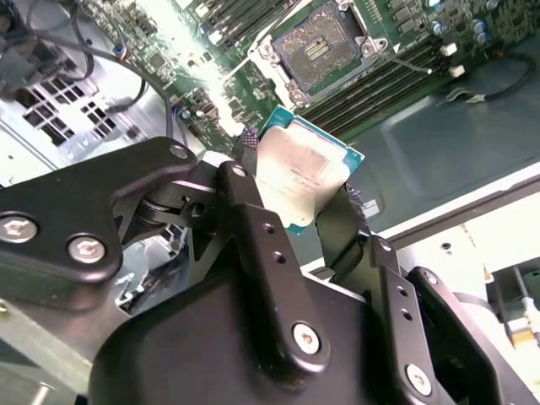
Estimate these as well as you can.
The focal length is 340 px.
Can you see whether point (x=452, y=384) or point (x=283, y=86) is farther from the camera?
point (x=283, y=86)
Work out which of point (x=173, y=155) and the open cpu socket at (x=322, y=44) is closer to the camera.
point (x=173, y=155)
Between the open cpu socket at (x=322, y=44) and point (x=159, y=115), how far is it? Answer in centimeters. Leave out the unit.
17.5
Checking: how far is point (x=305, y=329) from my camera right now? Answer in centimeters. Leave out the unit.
6.4
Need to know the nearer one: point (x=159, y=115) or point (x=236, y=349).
point (x=236, y=349)
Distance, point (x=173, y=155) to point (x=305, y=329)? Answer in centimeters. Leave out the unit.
6.5
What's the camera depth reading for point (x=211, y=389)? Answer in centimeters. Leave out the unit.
5.4
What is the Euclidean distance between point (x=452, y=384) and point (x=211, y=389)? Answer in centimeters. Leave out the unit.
7.1
